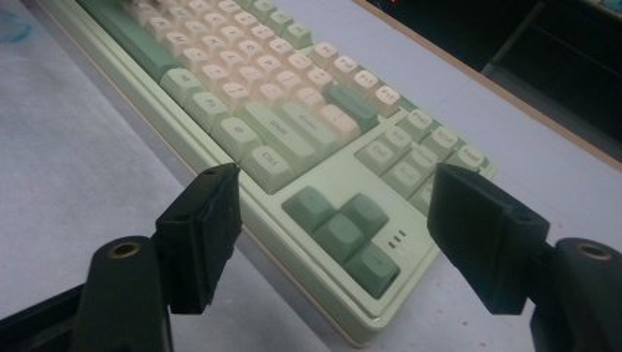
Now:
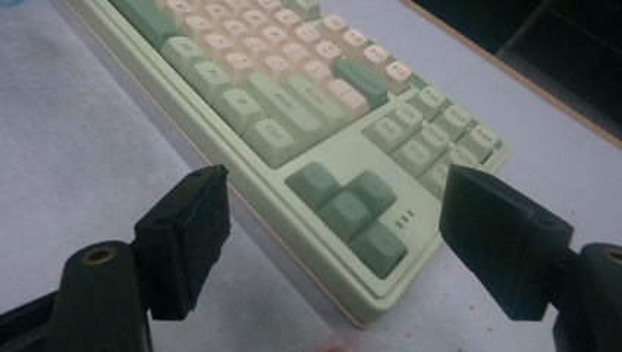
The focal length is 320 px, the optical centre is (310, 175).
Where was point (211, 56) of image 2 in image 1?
[209, 86]
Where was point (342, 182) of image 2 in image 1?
[336, 205]
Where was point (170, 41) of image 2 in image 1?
[170, 73]
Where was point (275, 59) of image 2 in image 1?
[269, 87]
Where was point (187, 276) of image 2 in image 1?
on the gripper
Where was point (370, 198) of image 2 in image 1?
[363, 220]
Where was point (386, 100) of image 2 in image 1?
[376, 123]
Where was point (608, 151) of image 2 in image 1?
[591, 164]
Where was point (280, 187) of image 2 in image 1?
[277, 211]
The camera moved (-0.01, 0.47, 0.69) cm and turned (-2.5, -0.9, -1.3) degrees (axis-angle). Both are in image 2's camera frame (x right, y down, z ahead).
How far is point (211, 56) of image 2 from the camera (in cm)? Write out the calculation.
In image 1: (209, 86)
Lens distortion: small
Without the rotation = (209, 86) rotated by (2.5, 0.9, 1.3) degrees = (215, 69)
Shift in y = 69 − 56 = 13 px
Pixels from centre = 69 − 175 = -106 px
Depth = (focal length × move down − pixels from centre × move ahead) / shift = (320 × 0.47 − (-106) × 0.69) / 13 = (150.4 − (-73.14)) / 13 = 223.54 / 13 = 17.2 cm
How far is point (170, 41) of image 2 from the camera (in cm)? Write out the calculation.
In image 1: (170, 73)
Lens distortion: small
Without the rotation = (170, 73) rotated by (2.5, 0.9, 1.3) degrees = (176, 55)
Shift in y = 55 − 41 = 14 px
Pixels from centre = 55 − 175 = -120 px
Depth = (focal length × move down − pixels from centre × move ahead) / shift = (320 × 0.47 − (-120) × 0.69) / 14 = (150.4 − (-82.8)) / 14 = 233.2 / 14 = 16.7 cm
